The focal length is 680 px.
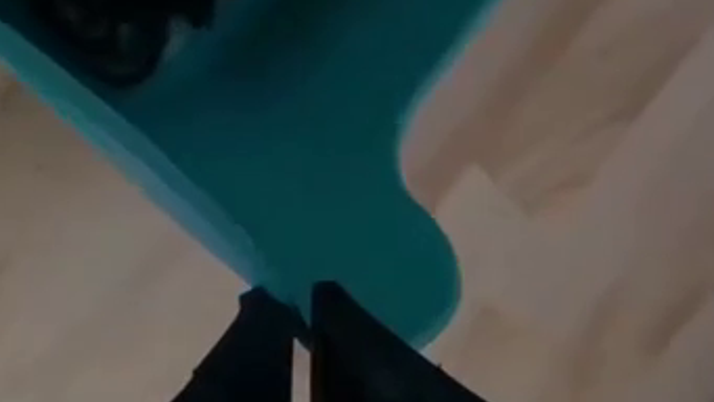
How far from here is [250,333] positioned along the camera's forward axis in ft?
0.27

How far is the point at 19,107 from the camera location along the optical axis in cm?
18.4

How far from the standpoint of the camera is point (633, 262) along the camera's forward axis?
310 mm

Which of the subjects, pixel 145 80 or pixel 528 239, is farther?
pixel 528 239

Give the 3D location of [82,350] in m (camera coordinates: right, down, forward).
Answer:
(-0.090, 0.049, 0.211)

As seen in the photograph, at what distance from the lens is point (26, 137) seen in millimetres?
187

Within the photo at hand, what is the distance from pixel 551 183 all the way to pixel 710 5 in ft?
0.31

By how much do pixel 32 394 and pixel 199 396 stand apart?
0.17 metres

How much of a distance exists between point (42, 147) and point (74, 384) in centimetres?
8.0

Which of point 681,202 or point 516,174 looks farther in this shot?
point 681,202

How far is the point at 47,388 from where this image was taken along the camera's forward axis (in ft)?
0.69

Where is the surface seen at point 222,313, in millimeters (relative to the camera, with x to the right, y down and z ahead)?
(-47, 39, 230)

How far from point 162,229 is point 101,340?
43mm

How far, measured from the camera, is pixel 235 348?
79 millimetres

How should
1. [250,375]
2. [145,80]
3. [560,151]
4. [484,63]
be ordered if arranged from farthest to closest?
[560,151] > [484,63] > [145,80] > [250,375]

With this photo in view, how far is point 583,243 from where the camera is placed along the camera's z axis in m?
0.29

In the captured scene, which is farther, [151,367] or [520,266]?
[520,266]

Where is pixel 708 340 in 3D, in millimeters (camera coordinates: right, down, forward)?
(160, 65, 345)

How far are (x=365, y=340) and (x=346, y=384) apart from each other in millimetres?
10

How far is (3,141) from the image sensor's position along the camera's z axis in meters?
0.18

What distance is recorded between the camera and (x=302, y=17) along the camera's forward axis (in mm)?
188

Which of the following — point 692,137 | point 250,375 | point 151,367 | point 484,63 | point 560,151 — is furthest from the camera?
point 692,137

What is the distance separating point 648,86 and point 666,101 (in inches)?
0.49
